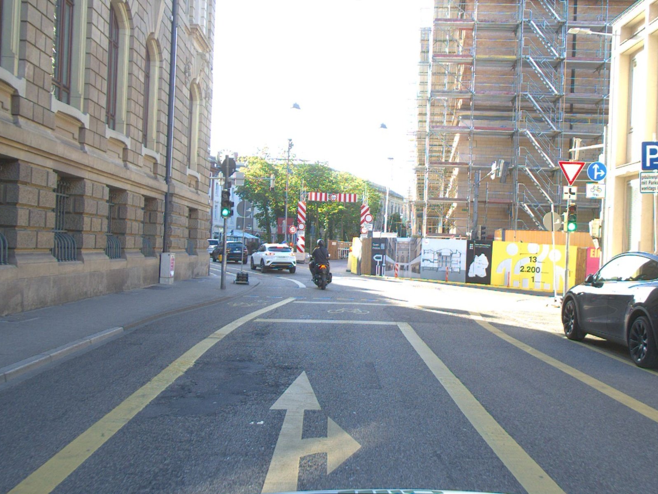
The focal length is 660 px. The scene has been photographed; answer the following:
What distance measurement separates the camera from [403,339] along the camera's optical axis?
1142 centimetres

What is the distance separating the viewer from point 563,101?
38.8m

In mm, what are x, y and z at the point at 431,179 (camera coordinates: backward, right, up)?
(-44897, 6983, 4365)

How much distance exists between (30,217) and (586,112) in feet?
115

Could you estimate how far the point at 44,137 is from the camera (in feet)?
43.6

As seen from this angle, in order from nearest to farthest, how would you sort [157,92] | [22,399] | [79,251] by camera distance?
[22,399], [79,251], [157,92]

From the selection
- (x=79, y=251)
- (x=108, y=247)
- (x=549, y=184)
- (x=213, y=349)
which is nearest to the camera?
(x=213, y=349)

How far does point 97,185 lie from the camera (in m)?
16.4

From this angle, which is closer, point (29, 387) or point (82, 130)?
point (29, 387)

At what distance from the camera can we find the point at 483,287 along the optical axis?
99.7ft

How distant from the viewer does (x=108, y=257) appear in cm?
1748

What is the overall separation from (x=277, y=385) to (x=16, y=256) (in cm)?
713

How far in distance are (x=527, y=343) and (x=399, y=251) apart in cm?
2274

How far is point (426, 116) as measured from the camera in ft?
148

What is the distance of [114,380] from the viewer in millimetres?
7613

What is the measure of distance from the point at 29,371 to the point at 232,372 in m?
2.36

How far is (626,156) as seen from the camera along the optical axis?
20.7 meters

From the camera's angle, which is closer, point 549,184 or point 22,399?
point 22,399

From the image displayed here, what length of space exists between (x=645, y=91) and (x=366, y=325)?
11.7 metres

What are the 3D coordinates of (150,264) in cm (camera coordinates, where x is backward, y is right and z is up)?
(-2109, -559, -51)

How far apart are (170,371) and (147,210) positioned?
48.0 ft

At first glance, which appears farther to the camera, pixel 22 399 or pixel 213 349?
pixel 213 349

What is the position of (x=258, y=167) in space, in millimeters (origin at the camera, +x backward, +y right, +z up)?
(-68259, -7172, 7766)
